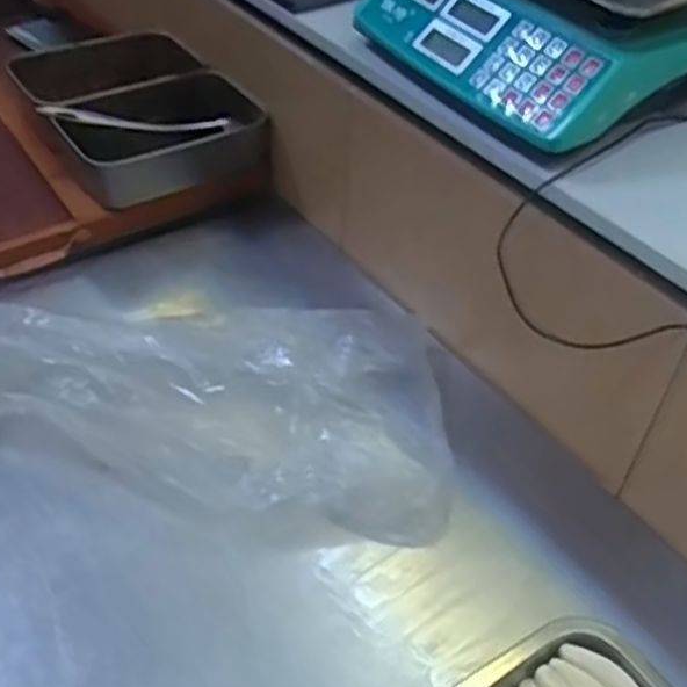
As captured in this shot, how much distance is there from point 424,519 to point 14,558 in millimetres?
321

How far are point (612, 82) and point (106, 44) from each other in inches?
27.38

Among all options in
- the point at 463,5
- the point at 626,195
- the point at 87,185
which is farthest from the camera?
the point at 87,185

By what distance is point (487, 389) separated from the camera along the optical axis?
2.620 feet

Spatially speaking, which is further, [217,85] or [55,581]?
[217,85]

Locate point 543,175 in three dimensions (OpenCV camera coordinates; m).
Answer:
(0.153, -0.128, 0.603)

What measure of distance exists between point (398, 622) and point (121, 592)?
21.0 centimetres

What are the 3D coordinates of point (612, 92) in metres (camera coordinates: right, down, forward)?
(0.204, -0.191, 0.599)

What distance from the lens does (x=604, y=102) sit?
599mm

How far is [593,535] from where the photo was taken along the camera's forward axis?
68.5 cm

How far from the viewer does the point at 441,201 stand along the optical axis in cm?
74.9

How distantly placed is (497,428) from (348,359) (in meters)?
0.154

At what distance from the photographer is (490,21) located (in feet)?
2.184

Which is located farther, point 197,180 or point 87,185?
point 87,185

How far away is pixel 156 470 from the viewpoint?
0.662m

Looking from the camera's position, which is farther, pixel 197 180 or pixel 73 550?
pixel 197 180

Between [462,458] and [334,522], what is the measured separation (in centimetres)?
13.7

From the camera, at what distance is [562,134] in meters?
0.598

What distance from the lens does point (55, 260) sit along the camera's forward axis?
863 mm

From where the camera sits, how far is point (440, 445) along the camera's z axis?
0.698m

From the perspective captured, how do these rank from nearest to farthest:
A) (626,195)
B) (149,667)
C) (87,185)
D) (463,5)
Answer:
(149,667) → (626,195) → (463,5) → (87,185)

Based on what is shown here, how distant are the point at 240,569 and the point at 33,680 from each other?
15.9 centimetres

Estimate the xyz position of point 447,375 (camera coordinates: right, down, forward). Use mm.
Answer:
(101, 31, 768)
